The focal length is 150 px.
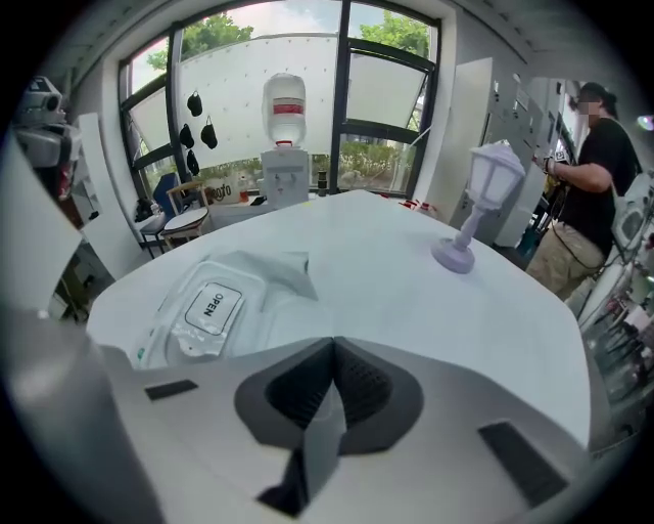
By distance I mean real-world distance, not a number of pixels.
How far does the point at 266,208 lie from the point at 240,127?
2.890 ft

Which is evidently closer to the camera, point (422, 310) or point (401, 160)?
point (422, 310)

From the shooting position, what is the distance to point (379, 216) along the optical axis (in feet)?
1.072

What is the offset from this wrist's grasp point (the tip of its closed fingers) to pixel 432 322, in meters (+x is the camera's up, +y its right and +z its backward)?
(-0.013, 0.114, -0.034)

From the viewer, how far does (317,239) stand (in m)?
0.240

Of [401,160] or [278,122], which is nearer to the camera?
[278,122]

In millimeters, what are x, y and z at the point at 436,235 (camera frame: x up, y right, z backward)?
(51, 218, -282)

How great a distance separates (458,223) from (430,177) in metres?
0.543

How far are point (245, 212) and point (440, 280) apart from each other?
61.40 inches

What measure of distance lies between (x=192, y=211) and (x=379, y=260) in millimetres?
1709

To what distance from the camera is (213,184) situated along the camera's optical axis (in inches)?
46.44

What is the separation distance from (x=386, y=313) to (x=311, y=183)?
166.9 cm

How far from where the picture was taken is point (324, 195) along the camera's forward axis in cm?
156.6

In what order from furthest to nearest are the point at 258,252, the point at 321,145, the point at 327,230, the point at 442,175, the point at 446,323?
the point at 321,145 > the point at 442,175 > the point at 327,230 > the point at 258,252 > the point at 446,323

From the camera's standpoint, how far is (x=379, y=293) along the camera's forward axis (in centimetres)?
16.9

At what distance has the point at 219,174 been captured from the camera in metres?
1.328

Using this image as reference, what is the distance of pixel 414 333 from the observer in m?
0.132

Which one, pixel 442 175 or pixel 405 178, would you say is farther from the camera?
pixel 405 178

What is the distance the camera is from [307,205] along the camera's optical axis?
0.348m

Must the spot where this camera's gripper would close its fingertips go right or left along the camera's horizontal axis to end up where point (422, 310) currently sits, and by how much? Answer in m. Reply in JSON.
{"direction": "right", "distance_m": 0.107}

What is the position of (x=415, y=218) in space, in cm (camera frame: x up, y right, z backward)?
(10.1, 20.2, -33.9)

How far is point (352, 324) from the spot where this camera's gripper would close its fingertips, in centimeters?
4.1

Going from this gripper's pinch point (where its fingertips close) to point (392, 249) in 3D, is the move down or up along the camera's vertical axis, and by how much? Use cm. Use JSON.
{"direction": "up", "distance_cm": 7.1}

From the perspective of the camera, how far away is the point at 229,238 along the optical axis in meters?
0.231

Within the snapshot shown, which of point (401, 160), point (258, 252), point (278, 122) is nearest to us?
point (258, 252)

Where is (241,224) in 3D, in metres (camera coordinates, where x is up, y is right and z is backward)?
(0.069, -0.174, -0.269)

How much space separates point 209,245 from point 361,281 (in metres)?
0.245
